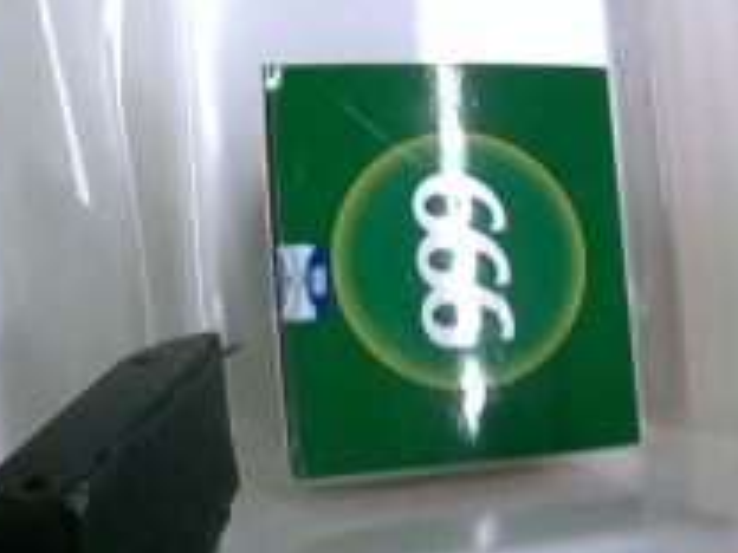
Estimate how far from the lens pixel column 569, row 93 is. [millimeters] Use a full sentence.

Pixel column 569, row 93 lies at roughly 165 mm from the camera.

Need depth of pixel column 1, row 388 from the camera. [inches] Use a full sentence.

Looking through the camera, pixel column 1, row 388 is about 9.0 in away.

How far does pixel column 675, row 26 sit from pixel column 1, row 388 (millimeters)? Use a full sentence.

The Euclidean distance from pixel column 1, row 388 to pixel column 675, row 26 measures 242 mm.

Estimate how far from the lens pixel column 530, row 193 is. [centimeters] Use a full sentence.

The estimated depth of pixel column 530, row 193 from the camera is 16.2 cm.

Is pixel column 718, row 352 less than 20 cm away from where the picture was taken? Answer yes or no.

no

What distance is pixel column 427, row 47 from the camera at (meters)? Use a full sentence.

Measured from the camera, pixel column 427, row 47 is 0.250 m away.

